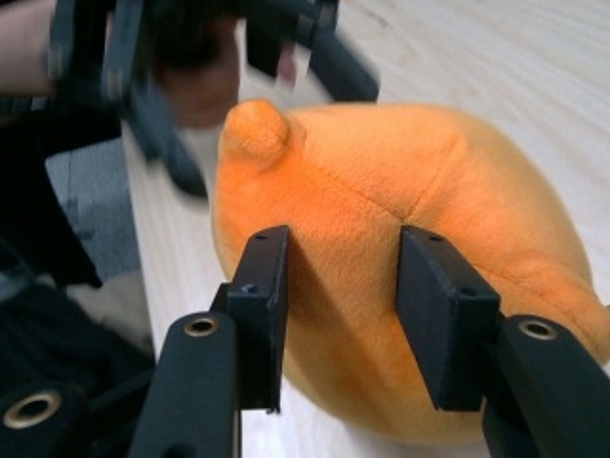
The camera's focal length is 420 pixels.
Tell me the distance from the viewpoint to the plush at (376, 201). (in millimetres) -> The plush at (376, 201) sits about 99 mm away.
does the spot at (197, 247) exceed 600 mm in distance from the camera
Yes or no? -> no
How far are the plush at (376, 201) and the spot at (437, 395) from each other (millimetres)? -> That's roughly 44 mm.
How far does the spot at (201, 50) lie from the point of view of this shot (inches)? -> Estimated at 8.1 in.
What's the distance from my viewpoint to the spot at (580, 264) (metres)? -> It's 0.102 m away.
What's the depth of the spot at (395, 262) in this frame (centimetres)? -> About 10.0 cm from the camera.
